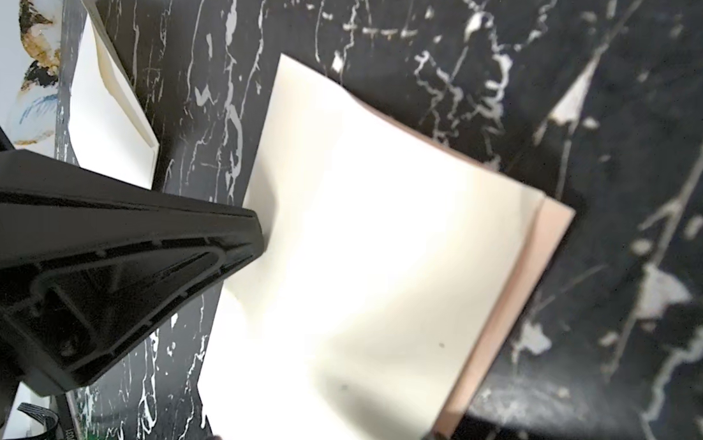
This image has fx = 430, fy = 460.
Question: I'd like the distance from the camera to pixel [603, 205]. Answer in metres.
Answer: 0.075

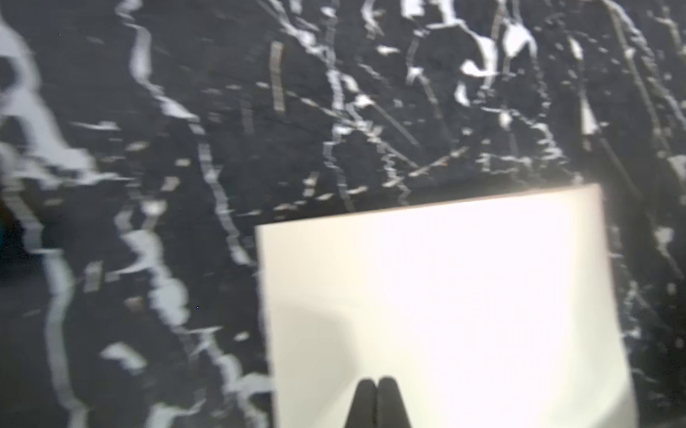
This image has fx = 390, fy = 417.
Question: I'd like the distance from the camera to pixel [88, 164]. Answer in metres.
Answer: 0.120

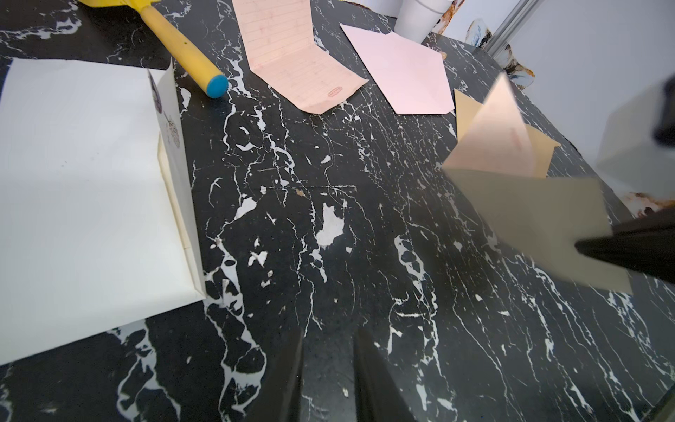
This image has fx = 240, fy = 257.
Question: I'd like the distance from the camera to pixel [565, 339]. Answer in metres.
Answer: 0.241

